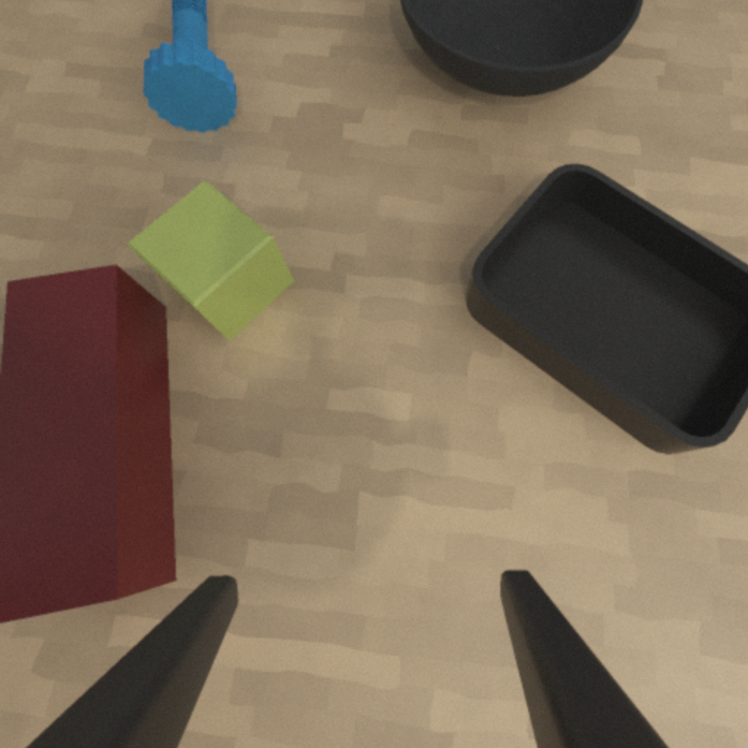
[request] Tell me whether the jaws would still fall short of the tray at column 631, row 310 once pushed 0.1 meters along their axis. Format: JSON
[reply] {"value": true}
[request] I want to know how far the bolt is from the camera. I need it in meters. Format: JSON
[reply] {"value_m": 0.251}
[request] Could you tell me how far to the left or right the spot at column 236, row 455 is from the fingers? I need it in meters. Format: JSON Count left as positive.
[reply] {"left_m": 0.074}
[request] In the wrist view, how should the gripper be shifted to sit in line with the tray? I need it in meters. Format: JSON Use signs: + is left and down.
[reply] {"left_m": -0.130, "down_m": -0.050}
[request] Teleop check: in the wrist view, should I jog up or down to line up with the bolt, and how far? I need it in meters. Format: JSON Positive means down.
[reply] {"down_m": -0.175}
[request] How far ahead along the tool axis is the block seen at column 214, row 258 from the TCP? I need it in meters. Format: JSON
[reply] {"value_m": 0.118}
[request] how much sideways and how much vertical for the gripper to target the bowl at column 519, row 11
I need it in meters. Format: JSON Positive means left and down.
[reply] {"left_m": -0.085, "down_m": -0.241}
